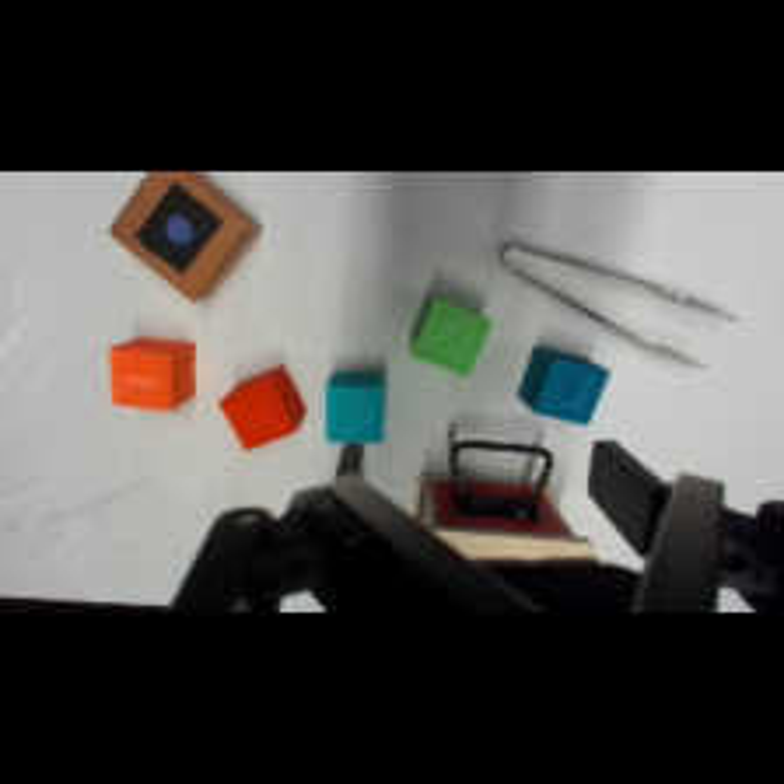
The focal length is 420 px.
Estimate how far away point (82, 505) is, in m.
0.477
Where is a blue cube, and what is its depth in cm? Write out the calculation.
Location: (561, 383)
Edge pixels: (552, 415), (572, 355)
Apparent size = √((572 − 552)² + (415 − 355)²) = 63 px
True size ≈ 5.8 cm
Depth = focal length × true size / apparent size = 420 × 5.8 / 63 = 38.7 cm
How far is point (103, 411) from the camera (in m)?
0.445
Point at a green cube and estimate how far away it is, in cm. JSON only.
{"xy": [449, 330], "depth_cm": 37.7}
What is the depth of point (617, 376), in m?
0.441
